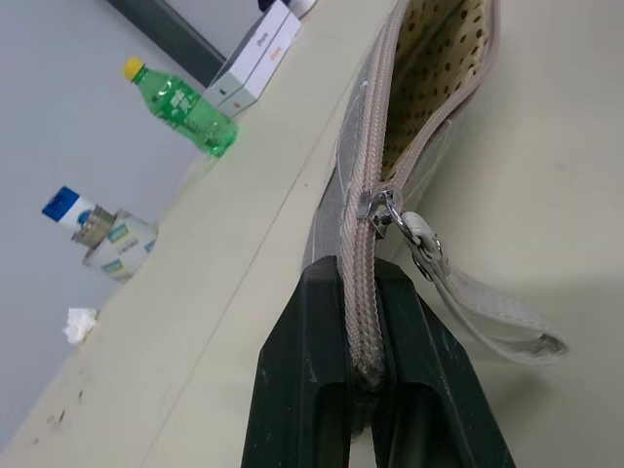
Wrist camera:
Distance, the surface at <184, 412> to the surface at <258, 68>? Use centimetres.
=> 46.9
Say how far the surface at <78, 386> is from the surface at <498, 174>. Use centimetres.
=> 49.1
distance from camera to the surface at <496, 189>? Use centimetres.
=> 15.5
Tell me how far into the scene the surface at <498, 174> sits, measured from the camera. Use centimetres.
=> 15.9
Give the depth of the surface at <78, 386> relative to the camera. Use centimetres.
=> 44.0
